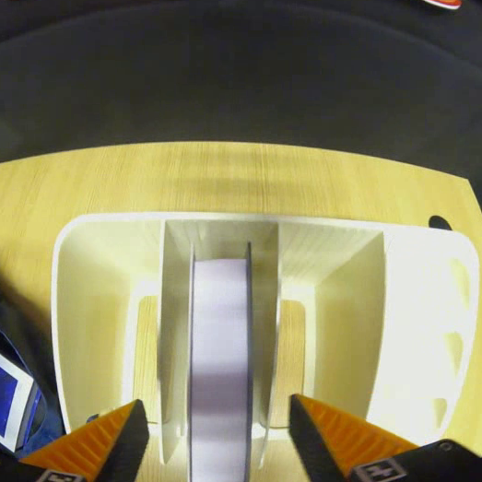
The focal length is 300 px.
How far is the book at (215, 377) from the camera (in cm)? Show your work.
Real span ≈ 2.9 cm
Edges: (189, 377), (252, 378)
Apparent span = √((252 - 189)² + (378 - 377)²) = 63 px
Depth = focal length × real span / apparent span = 300 × 2.9 / 63 = 13.8 cm
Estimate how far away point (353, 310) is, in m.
0.252
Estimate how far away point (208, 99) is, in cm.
30.0
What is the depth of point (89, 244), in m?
0.232
